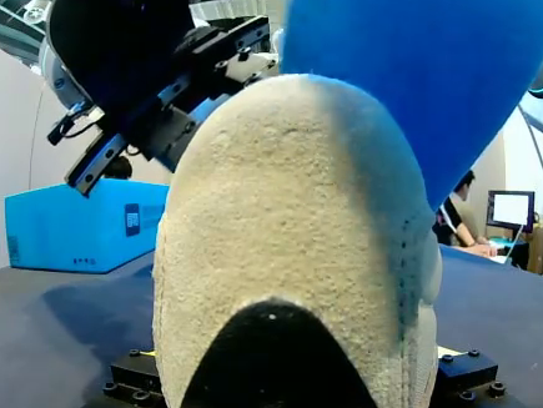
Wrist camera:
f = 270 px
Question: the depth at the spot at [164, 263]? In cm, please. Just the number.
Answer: 6.5

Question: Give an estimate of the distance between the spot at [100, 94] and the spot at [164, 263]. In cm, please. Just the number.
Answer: 9.8

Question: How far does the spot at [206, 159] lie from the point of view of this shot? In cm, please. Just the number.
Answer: 6.5

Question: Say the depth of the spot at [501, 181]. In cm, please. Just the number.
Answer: 205.9

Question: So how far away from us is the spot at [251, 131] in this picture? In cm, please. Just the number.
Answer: 6.2

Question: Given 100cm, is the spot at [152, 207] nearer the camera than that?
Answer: Yes.

